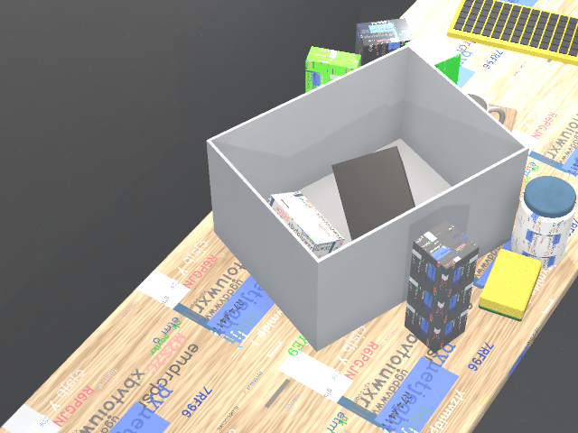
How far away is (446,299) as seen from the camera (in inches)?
69.00

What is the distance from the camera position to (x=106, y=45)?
6.665 ft

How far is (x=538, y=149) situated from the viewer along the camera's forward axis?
214.0 centimetres

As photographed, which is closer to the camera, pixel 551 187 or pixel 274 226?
pixel 274 226

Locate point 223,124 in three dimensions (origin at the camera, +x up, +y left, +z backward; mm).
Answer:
(196, 139, -2515)

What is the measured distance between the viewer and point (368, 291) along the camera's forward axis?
5.988 ft

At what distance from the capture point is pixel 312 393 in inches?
70.93

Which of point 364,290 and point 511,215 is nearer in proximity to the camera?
point 364,290

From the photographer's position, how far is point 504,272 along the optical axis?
1913 mm

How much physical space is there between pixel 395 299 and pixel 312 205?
25.4 centimetres

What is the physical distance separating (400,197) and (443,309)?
0.213 m

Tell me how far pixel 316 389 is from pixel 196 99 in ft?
2.580

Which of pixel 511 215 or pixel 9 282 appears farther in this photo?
pixel 9 282

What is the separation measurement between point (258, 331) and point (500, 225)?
0.432 metres

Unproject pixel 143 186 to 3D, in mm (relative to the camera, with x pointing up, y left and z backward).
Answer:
(60, 287, -2343)

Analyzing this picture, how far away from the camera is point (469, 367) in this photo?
1.830 metres

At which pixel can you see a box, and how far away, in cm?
(373, 189), 189.9 cm

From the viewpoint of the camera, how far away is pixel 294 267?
1769 mm
